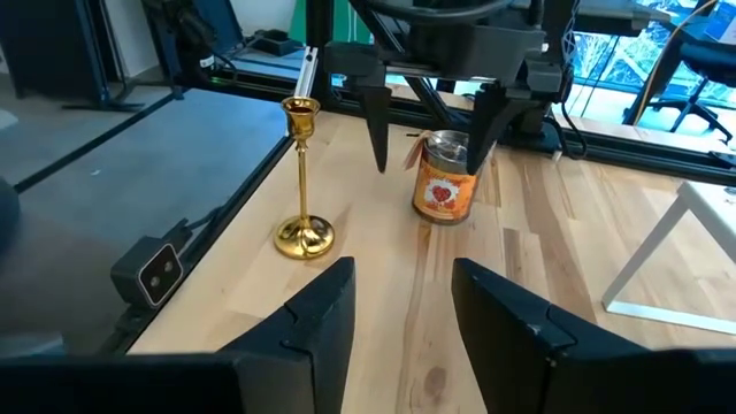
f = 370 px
Measured from the gripper fingertips, where does the orange label sit? Use centimeters and the camera axes x forward, y left, z up, and give x, y, z.
(32.3, -6.8, 3.4)

